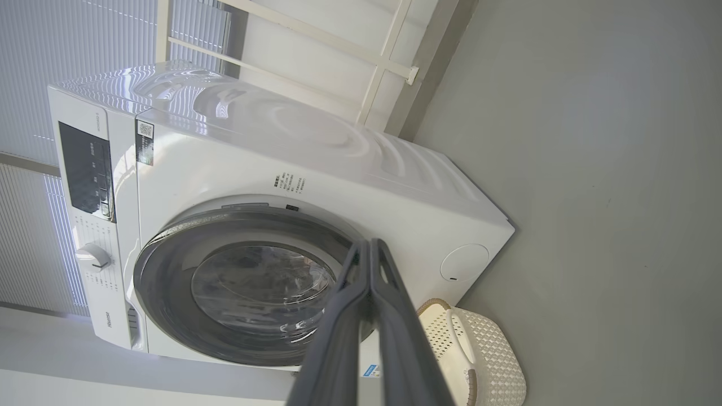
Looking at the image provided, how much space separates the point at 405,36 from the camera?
3.453 ft

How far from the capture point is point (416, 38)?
106.4cm

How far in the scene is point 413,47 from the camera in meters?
1.077

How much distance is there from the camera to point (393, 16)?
1019 millimetres
